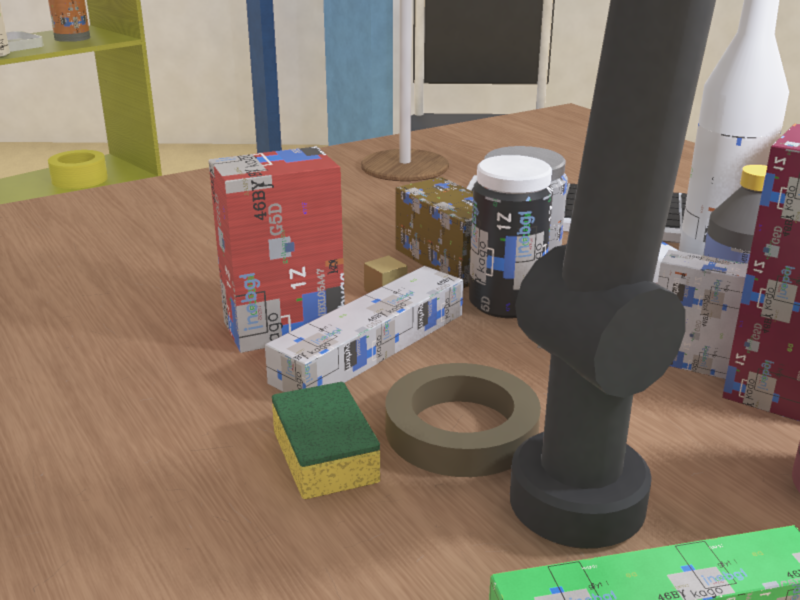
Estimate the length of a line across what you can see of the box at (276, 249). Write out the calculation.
True size ≈ 10.6 cm
Edges: (218, 255), (342, 243)
Size in pixels = √((342 - 218)² + (255 - 243)²) = 125 px
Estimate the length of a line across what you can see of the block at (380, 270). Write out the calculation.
True size ≈ 3.8 cm
Edges: (364, 279), (399, 262)
Size in pixels = √((399 - 364)² + (279 - 262)²) = 39 px
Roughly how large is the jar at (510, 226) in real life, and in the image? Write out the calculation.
True size ≈ 14.8 cm
Edges: (507, 317), (514, 155)
Size in pixels = √((514 - 507)² + (317 - 155)²) = 162 px
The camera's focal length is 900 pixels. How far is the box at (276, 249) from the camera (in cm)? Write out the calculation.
Depth = focal length · true size / size in pixels = 900 · 10.6 / 125 = 76.3 cm
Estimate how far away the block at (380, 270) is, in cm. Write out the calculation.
Depth = focal length · true size / size in pixels = 900 · 3.8 / 39 = 87.7 cm
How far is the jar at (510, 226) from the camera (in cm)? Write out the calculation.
Depth = focal length · true size / size in pixels = 900 · 14.8 / 162 = 82.2 cm
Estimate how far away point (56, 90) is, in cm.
401.0
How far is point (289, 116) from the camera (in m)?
4.037
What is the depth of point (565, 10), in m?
3.801
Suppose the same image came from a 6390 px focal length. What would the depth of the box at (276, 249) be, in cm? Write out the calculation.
Depth = focal length · true size / size in pixels = 6390 · 10.6 / 125 = 541.9 cm
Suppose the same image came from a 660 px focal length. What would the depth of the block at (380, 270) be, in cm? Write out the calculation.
Depth = focal length · true size / size in pixels = 660 · 3.8 / 39 = 64.3 cm
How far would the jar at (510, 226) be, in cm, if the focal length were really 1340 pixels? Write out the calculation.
Depth = focal length · true size / size in pixels = 1340 · 14.8 / 162 = 122.4 cm
